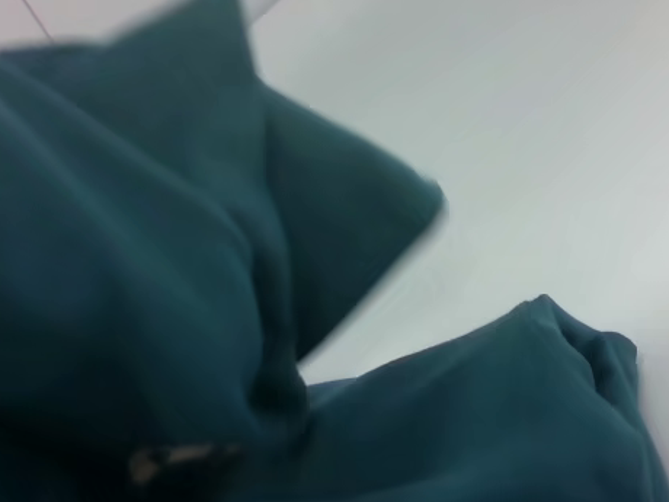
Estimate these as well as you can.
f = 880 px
depth at the spot at pixel (451, 105) (mm): 627
Euclidean the spot at pixel (345, 111)–the spot at pixel (518, 221) (mm): 304
distance from camera to the spot at pixel (483, 53) (mm): 679
